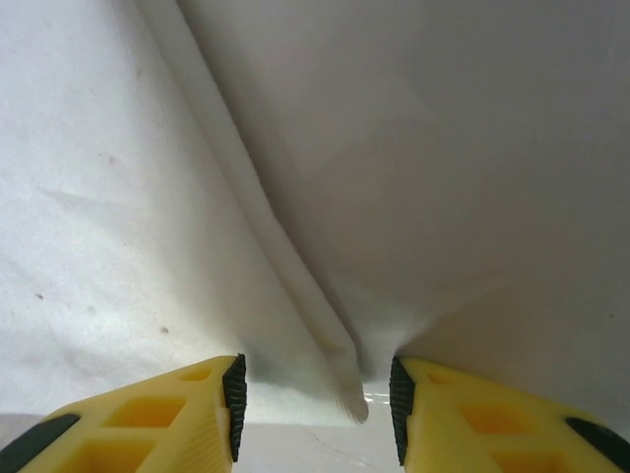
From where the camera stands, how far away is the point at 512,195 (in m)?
0.062

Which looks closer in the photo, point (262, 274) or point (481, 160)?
point (481, 160)

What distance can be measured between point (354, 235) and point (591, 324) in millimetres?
45

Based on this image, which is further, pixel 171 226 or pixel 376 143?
pixel 171 226

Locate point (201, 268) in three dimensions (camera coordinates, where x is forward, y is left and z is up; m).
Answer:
(0.095, 0.027, -0.008)

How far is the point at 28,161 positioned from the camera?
0.104 meters

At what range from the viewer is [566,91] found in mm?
54

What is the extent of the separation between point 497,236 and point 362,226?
0.95 inches

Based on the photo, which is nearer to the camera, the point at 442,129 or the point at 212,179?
the point at 442,129

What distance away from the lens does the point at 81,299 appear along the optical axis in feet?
0.414

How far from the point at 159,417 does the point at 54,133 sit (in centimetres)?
7.3

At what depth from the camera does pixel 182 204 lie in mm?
88

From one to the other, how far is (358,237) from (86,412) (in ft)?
0.187

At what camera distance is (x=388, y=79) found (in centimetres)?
6.2

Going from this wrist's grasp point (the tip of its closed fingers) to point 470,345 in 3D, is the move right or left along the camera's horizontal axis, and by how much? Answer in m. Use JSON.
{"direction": "right", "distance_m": 0.031}

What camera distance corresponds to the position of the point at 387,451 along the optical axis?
0.104m

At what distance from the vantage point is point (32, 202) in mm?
112

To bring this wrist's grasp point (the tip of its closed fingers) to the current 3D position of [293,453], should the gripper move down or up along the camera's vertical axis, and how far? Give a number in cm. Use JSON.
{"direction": "down", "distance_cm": 3.5}

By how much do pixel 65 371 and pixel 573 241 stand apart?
176mm

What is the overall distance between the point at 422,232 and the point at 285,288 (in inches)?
1.34

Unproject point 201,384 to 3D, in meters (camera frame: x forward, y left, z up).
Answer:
(0.074, 0.021, -0.028)

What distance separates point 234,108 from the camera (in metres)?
0.075

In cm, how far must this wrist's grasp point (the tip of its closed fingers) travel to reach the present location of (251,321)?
2.1

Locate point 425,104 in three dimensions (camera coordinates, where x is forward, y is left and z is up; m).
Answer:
(0.062, -0.018, 0.021)

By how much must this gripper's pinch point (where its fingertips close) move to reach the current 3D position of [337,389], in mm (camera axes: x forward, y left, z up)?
(2, -5, -4)
